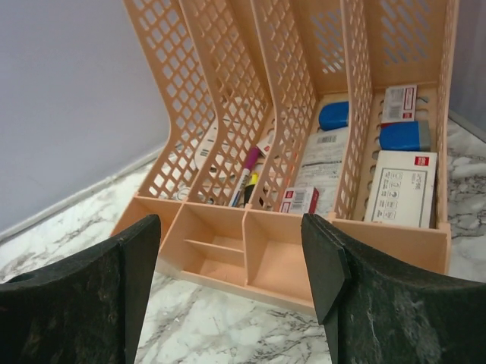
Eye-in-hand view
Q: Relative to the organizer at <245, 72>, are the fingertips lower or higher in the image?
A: The fingertips are lower in the image.
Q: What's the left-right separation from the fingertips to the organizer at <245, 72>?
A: Close to 1.3 cm to the right.
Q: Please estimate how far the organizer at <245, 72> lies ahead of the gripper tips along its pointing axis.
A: The organizer at <245, 72>: 30.7 cm.
